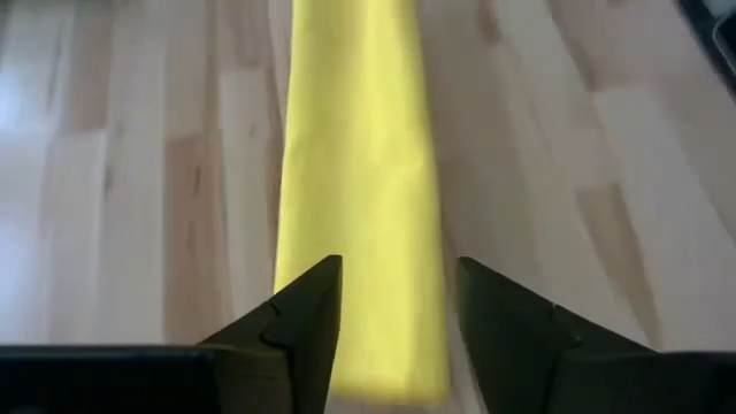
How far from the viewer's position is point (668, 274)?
0.23 meters

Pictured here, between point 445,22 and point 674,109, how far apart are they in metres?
0.18

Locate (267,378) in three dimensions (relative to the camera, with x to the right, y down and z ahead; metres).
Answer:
(-0.014, 0.022, 0.049)

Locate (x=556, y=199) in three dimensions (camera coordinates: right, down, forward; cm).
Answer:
(12.3, -0.8, 24.5)

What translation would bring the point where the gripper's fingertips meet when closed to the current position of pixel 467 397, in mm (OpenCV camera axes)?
(45, 86, 100)

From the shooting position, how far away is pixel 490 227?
241 mm

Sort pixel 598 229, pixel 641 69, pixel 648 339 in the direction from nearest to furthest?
pixel 648 339 < pixel 598 229 < pixel 641 69

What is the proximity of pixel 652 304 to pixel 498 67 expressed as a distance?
0.624ft

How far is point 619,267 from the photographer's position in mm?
229

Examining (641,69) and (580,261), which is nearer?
(580,261)

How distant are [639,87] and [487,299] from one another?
27.9 centimetres

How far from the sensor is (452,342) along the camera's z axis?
219 mm

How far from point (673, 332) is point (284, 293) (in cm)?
24.4

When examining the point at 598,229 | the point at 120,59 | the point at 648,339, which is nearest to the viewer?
the point at 648,339

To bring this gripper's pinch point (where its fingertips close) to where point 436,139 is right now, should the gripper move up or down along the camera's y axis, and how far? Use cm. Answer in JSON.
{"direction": "up", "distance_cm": 6.9}

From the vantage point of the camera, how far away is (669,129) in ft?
0.85

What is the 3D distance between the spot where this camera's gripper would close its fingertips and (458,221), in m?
0.14

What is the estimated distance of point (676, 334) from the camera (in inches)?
8.46

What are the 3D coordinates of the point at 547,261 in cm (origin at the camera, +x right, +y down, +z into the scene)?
(11.1, 3.2, 23.2)

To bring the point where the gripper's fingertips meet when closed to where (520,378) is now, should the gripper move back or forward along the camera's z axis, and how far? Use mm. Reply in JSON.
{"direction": "back", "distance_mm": 40}

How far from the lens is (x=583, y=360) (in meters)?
0.05

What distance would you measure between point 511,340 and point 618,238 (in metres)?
0.21

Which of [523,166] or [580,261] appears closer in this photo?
[580,261]

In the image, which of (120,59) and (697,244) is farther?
(120,59)

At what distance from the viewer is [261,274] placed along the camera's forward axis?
239mm

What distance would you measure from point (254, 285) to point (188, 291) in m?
0.04

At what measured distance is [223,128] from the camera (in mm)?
276
